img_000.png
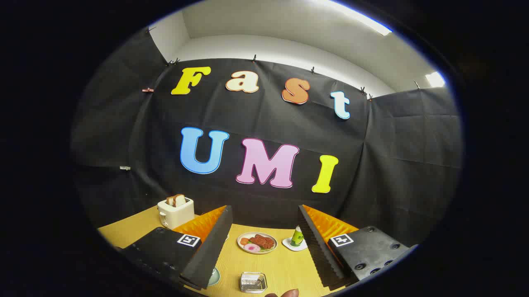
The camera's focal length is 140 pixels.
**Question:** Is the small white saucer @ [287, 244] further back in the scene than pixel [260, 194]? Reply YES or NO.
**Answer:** NO

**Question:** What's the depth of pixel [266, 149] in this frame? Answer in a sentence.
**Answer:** Relative to the camera, pixel [266, 149] sits at a depth of 798 mm.

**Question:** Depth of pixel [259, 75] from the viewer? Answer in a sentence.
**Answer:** The distance from the camera to pixel [259, 75] is 782 mm.

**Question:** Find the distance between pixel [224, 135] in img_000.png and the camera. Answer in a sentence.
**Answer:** Relative to the camera, pixel [224, 135] in img_000.png sits at a depth of 777 mm.

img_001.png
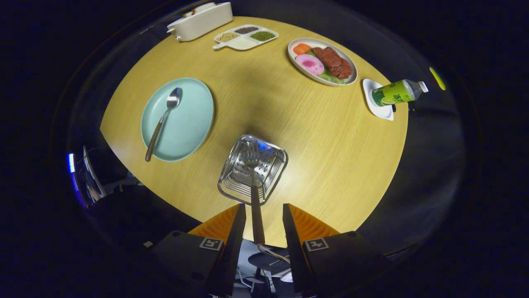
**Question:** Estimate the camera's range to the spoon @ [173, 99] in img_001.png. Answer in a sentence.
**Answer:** Looking through the camera, the spoon @ [173, 99] in img_001.png is about 240 mm away.

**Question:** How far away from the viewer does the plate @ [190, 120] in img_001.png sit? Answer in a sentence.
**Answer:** Relative to the camera, the plate @ [190, 120] in img_001.png sits at a depth of 253 mm.

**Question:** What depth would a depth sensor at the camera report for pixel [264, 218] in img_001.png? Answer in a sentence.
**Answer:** The camera is separated from pixel [264, 218] in img_001.png by 289 mm.

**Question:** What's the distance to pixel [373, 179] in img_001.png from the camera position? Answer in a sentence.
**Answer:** The z-distance from the camera to pixel [373, 179] in img_001.png is 294 mm.

